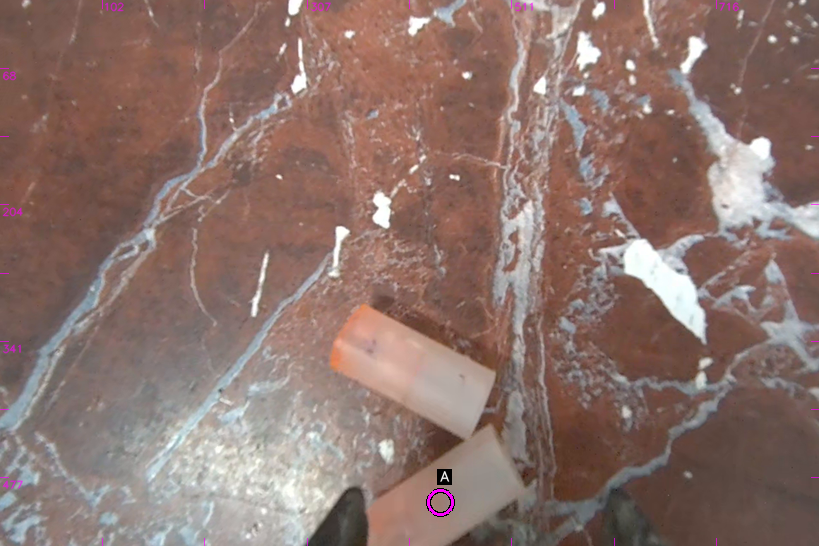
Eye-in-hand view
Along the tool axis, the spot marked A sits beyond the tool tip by 0.01 meters.
